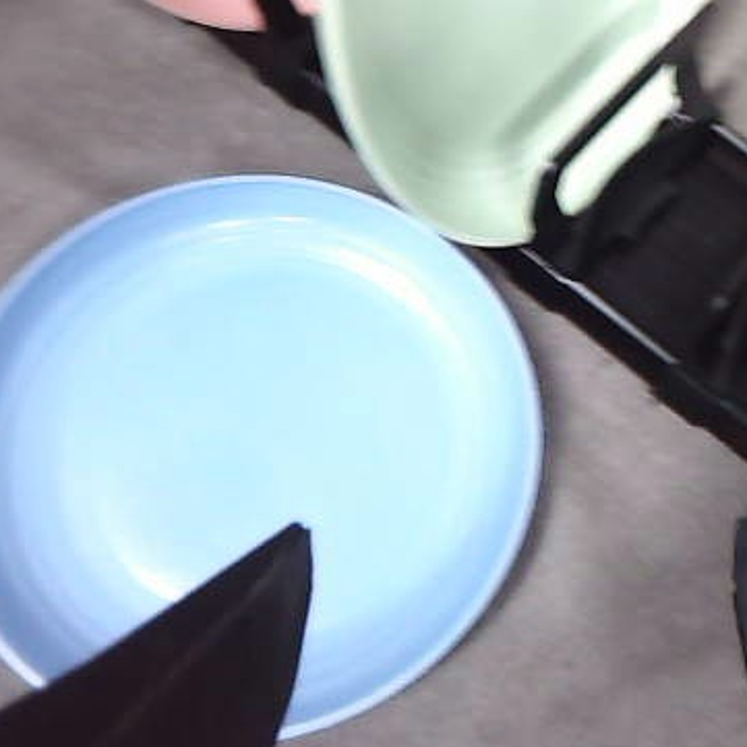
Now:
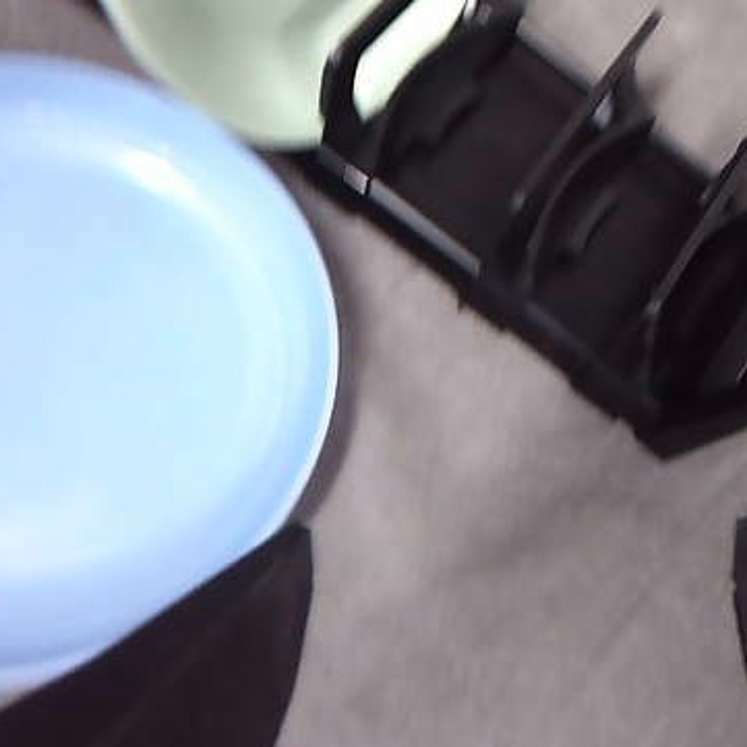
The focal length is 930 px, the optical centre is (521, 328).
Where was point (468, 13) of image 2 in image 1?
[667, 115]
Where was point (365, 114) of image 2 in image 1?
[567, 217]
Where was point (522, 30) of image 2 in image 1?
[720, 131]
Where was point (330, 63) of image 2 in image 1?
[537, 174]
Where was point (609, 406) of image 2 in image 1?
out of view
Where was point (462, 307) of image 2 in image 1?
[657, 401]
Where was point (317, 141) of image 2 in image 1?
[523, 245]
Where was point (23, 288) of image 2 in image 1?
[265, 375]
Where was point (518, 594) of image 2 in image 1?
[710, 695]
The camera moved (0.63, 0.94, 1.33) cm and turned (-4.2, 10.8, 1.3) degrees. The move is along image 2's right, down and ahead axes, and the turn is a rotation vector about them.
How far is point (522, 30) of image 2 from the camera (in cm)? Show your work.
Same point in image 1: (720, 131)
Lens distortion: small
With the camera's turn undone = (720, 131) rotated by (4.2, -10.8, -1.3) degrees = (538, 61)
Parallax in y = 61 - 30 = 31 px
Pixels from centre = 61 - 328 = -267 px
Depth = (focal length * move down - pixels from centre * move ahead) / parallax = (930 * 0.94 - (-267) * 1.33) / 31 = (874.2 - (-355.11)) / 31 = 1229.31 / 31 = 39.7 cm
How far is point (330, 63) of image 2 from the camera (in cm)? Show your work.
Same point in image 1: (537, 174)
Lens distortion: small
With the camera's turn undone = (537, 174) rotated by (4.2, -10.8, -1.3) degrees = (355, 102)
Parallax in y = 102 - 63 = 39 px
Pixels from centre = 102 - 328 = -226 px
Depth = (focal length * move down - pixels from centre * move ahead) / parallax = (930 * 0.94 - (-226) * 1.33) / 39 = (874.2 - (-300.58)) / 39 = 1174.78 / 39 = 30.1 cm
